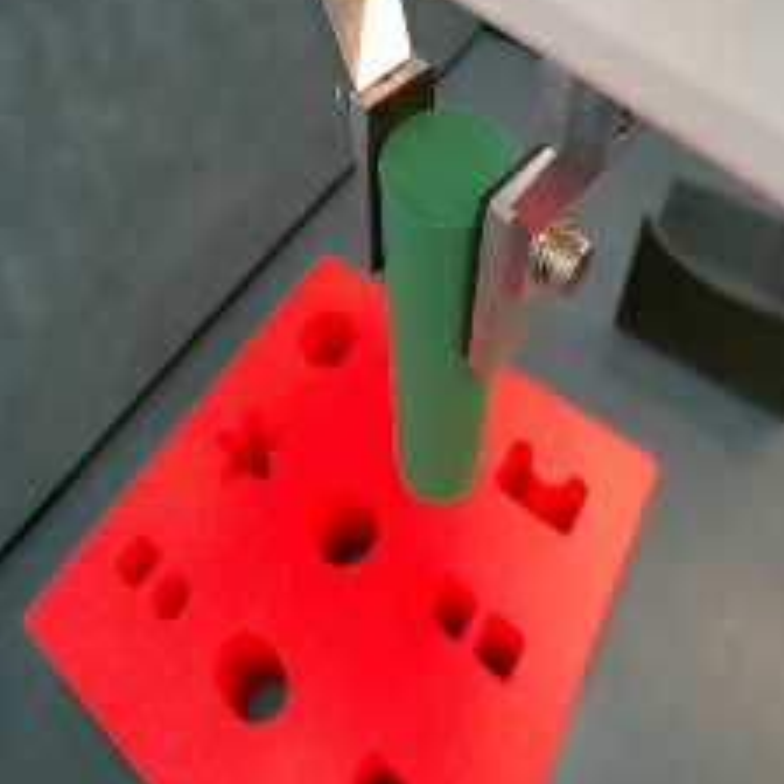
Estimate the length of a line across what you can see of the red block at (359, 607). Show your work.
Real size: about 22.9 cm
Edges: (141, 475), (560, 730)
Size in pixels = sqrt((560 - 141)^2 + (730 - 475)^2) = 490 px
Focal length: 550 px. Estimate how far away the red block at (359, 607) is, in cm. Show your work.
Depth = focal length * real size / size in pixels = 550 * 22.9 / 490 = 25.7 cm
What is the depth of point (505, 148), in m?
0.13
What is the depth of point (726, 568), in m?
0.31
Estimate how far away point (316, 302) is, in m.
0.35
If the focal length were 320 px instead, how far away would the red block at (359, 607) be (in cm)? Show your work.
Depth = focal length * real size / size in pixels = 320 * 22.9 / 490 = 15.0 cm
